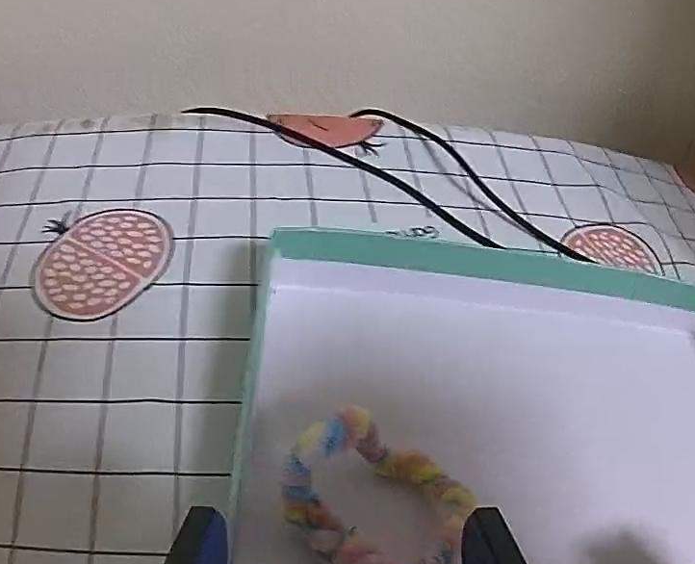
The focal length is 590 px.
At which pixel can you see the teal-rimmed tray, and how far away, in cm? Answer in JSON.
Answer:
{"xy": [254, 384], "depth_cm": 19.2}

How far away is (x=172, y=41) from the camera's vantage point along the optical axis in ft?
1.122

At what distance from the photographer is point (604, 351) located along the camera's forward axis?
0.811ft

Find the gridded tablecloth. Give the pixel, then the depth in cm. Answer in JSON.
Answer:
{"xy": [113, 403], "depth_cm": 20.5}

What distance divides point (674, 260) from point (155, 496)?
300 millimetres

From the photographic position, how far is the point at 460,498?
17.8 cm

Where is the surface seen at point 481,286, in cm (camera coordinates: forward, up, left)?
(24.9, -0.1, -5.7)

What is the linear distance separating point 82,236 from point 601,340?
0.246 meters

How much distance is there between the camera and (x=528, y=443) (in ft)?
0.693

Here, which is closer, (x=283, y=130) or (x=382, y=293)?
(x=382, y=293)

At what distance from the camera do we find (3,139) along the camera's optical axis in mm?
309

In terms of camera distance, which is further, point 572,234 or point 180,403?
point 572,234

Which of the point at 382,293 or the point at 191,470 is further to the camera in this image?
the point at 382,293

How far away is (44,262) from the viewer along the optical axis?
248 mm

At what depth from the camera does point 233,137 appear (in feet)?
1.071

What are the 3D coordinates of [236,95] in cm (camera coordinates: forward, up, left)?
(37.5, 12.5, 7.2)

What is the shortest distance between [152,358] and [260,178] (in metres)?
0.122

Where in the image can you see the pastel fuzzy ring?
(377,514)

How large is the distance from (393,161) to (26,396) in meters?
0.225

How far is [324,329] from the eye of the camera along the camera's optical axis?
0.773 feet
